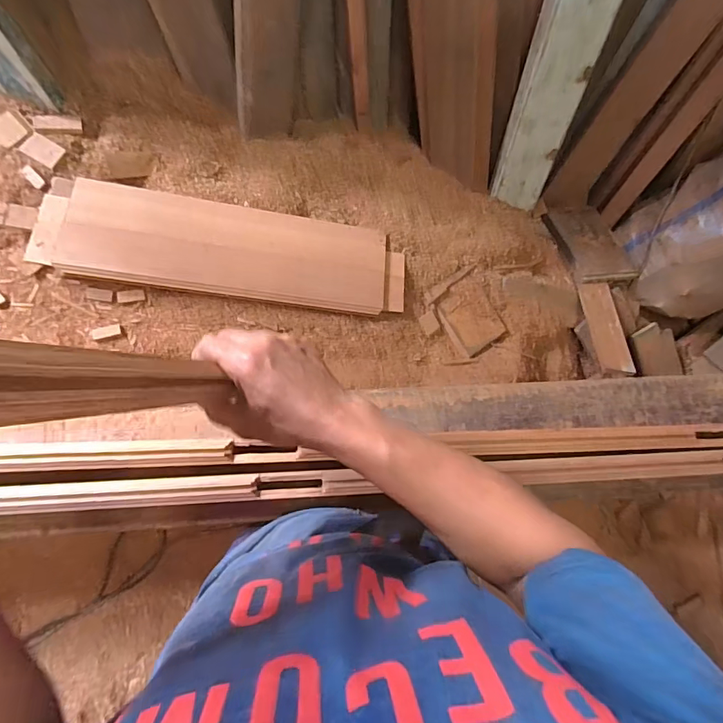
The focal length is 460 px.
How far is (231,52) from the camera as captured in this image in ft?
3.17

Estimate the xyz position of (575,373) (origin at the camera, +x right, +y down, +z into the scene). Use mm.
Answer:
(595, 32, 1229)

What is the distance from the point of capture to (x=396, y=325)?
1.00 m

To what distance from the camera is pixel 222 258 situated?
94.4 cm

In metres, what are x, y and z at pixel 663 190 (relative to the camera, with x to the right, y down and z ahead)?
(0.829, -0.468, 1.202)

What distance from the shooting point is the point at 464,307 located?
1057 millimetres

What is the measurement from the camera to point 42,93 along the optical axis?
936 millimetres

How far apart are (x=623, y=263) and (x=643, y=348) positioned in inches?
10.43

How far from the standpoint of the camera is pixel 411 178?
112.3 cm

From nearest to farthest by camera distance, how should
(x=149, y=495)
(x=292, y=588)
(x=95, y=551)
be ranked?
1. (x=292, y=588)
2. (x=149, y=495)
3. (x=95, y=551)

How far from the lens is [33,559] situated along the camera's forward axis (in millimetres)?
1279

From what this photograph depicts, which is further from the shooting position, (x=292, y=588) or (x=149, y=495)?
(x=149, y=495)

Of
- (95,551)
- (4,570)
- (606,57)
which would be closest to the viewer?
(606,57)

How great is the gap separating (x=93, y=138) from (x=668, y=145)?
1.32 metres

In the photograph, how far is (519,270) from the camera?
1125 millimetres

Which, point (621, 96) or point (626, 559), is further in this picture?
point (626, 559)

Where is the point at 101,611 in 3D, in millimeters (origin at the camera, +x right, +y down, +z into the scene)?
(-721, 700, 1337)

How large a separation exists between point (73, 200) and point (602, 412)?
3.475 feet

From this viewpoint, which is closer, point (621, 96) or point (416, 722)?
point (416, 722)

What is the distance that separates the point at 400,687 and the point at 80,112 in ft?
3.88

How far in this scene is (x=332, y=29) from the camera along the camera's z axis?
0.98m

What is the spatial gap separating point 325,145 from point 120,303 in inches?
21.90

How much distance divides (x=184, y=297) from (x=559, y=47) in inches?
35.09
